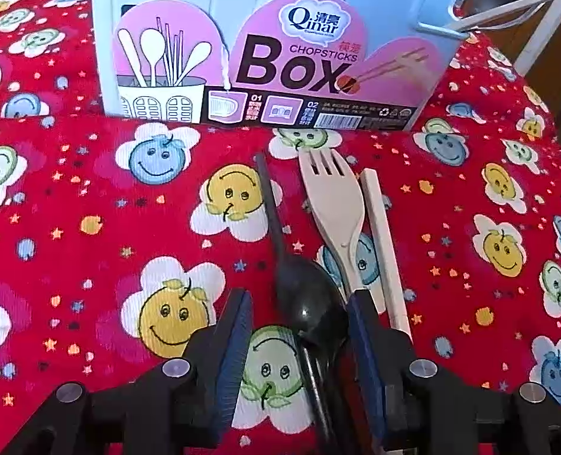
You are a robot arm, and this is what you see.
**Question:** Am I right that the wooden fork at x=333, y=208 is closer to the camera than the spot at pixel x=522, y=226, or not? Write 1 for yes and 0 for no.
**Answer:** 1

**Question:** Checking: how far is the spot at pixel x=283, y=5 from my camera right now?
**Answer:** Roughly 12.8 centimetres.

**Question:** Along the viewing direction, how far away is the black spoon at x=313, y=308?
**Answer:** Roughly 12.4 centimetres.

